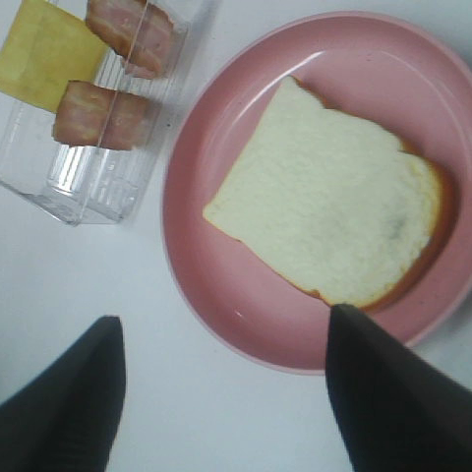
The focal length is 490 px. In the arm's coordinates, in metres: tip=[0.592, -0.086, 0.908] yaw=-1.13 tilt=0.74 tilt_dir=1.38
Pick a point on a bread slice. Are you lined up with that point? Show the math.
Bread slice: at (324, 194)
Where the gripper would land if lowered vertically: (395, 292)
Gap right in the image ~ -0.038 m
Gap up in the image ~ 0.052 m
Image right, in the arm's axes = (cos(yaw), sin(yaw)) = (cos(-1.13), sin(-1.13)) = (0.427, -0.904)
Image up, in the arm's axes = (-sin(yaw), cos(yaw)) = (0.904, 0.427)
Move = gap right * image right + gap up * image up = -0.038 * (0.427, -0.904) + 0.052 * (0.904, 0.427) = (0.031, 0.057) m
Goal = tip + move = (0.592, -0.086) + (0.031, 0.057) = (0.623, -0.029) m
Length of the move = sqrt(0.031**2 + 0.057**2) = 0.065 m
Lined up (within 0.02 m)? 0.065 >= 0.02, so no
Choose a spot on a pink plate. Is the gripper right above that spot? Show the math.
Pink plate: at (377, 66)
Where the gripper would land if lowered vertically: (395, 292)
Gap right in the image ~ -0.017 m
Gap up in the image ~ 0.126 m
Image right, in the arm's axes = (cos(yaw), sin(yaw)) = (cos(-1.13), sin(-1.13)) = (0.427, -0.904)
Image up, in the arm's axes = (-sin(yaw), cos(yaw)) = (0.904, 0.427)
Move = gap right * image right + gap up * image up = -0.017 * (0.427, -0.904) + 0.126 * (0.904, 0.427) = (0.107, 0.069) m
Goal = tip + move = (0.592, -0.086) + (0.107, 0.069) = (0.699, -0.017) m
Length of the move = sqrt(0.107**2 + 0.069**2) = 0.127 m
Lined up (within 0.02 m)? 0.127 >= 0.02, so no
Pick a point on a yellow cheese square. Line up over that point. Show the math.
Yellow cheese square: at (51, 49)
Where the gripper would land if lowered vertically: (395, 292)
Gap right in the image ~ -0.295 m
Gap up in the image ~ 0.191 m
Image right, in the arm's axes = (cos(yaw), sin(yaw)) = (cos(-1.13), sin(-1.13)) = (0.427, -0.904)
Image up, in the arm's axes = (-sin(yaw), cos(yaw)) = (0.904, 0.427)
Move = gap right * image right + gap up * image up = -0.295 * (0.427, -0.904) + 0.191 * (0.904, 0.427) = (0.047, 0.348) m
Goal = tip + move = (0.592, -0.086) + (0.047, 0.348) = (0.639, 0.262) m
Length of the move = sqrt(0.047**2 + 0.348**2) = 0.351 m
Already lined up (within 0.02 m)? 0.351 >= 0.02, so no
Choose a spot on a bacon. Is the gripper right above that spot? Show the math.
Bacon: at (86, 102)
Where the gripper would land if lowered vertically: (395, 292)
Gap right in the image ~ -0.195 m
Gap up in the image ~ 0.119 m
Image right, in the arm's axes = (cos(yaw), sin(yaw)) = (cos(-1.13), sin(-1.13)) = (0.427, -0.904)
Image up, in the arm's axes = (-sin(yaw), cos(yaw)) = (0.904, 0.427)
Move = gap right * image right + gap up * image up = -0.195 * (0.427, -0.904) + 0.119 * (0.904, 0.427) = (0.024, 0.227) m
Goal = tip + move = (0.592, -0.086) + (0.024, 0.227) = (0.616, 0.141) m
Length of the move = sqrt(0.024**2 + 0.227**2) = 0.228 m
Lined up (within 0.02 m)? 0.228 >= 0.02, so no
